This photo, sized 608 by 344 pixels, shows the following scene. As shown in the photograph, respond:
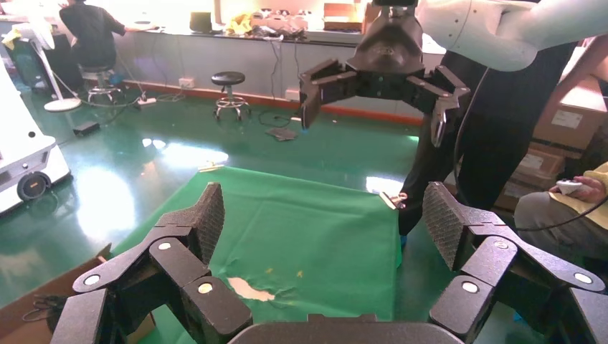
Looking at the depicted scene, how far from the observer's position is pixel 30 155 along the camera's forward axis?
223.2 centimetres

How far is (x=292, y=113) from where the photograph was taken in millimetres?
3641

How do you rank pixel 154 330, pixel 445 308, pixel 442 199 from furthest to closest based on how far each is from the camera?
pixel 154 330
pixel 442 199
pixel 445 308

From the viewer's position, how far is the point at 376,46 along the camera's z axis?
0.322 m

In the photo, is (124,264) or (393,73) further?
(393,73)

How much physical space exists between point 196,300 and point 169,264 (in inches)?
0.79

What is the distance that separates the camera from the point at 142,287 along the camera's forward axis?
97 millimetres

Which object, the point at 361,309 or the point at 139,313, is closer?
the point at 139,313

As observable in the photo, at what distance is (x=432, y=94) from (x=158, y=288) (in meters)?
0.283

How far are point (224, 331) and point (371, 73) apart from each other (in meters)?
0.297

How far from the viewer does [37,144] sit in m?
2.285

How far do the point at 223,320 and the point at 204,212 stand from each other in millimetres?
62

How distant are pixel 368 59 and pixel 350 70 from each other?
0.020 metres

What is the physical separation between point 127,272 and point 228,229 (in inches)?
24.71

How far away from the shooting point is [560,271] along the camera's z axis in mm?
93

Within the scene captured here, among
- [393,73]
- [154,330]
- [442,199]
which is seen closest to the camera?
[442,199]

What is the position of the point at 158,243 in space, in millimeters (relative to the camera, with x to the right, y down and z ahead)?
(-50, 23, 107)

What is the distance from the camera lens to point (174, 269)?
0.093m

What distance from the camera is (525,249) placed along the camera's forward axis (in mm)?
103

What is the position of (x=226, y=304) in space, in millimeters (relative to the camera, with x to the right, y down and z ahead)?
(-20, 33, 80)

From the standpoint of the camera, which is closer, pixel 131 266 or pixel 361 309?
pixel 131 266

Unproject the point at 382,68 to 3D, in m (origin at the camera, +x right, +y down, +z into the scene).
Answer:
(0.079, -0.109, 0.315)

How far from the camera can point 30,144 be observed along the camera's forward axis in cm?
223.9
